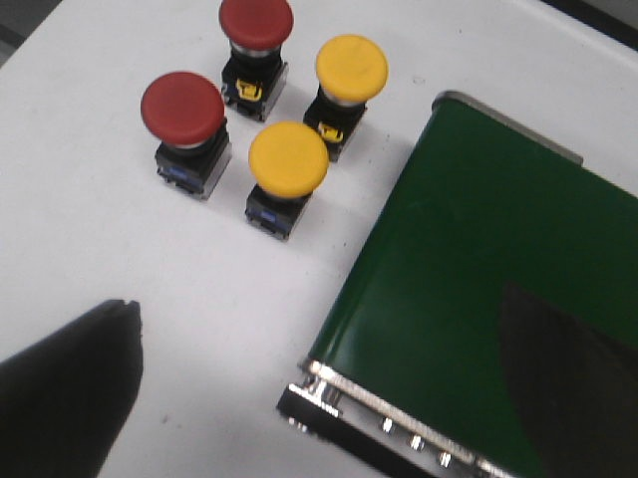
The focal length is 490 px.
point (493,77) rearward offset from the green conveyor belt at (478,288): 123 millimetres
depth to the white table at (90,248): 282 millimetres
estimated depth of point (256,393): 270 millimetres
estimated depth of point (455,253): 235 millimetres
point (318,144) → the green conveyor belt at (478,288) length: 101 millimetres
